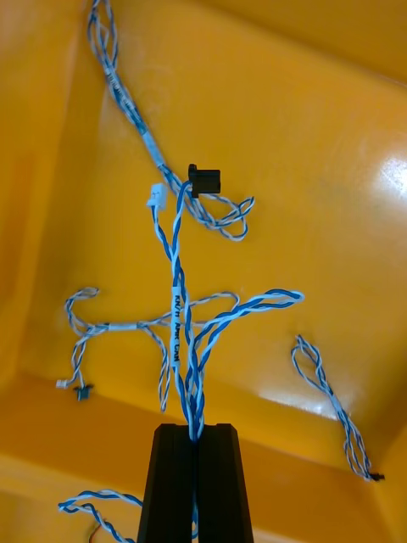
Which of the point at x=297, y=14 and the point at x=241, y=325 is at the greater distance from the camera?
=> the point at x=241, y=325
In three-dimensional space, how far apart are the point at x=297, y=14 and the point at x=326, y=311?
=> about 0.172 m
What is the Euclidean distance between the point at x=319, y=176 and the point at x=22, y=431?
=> about 0.250 m
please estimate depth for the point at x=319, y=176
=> about 0.197 m
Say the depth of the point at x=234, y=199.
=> about 0.204 m
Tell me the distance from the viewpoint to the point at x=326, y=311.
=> about 0.227 m
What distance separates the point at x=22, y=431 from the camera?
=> about 0.221 m
